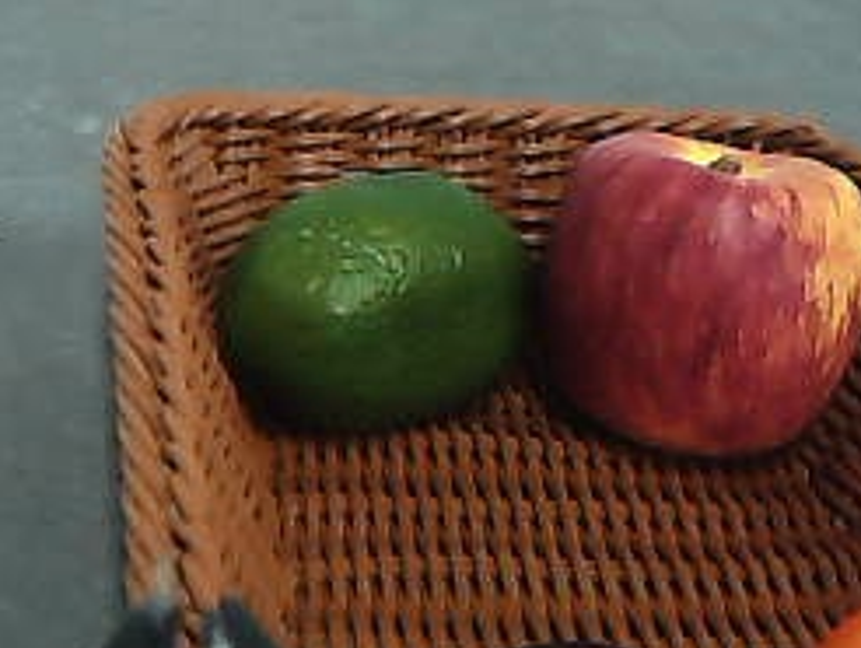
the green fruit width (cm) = 7
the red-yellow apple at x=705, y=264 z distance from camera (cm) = 34
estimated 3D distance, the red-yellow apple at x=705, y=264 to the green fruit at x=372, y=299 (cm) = 7
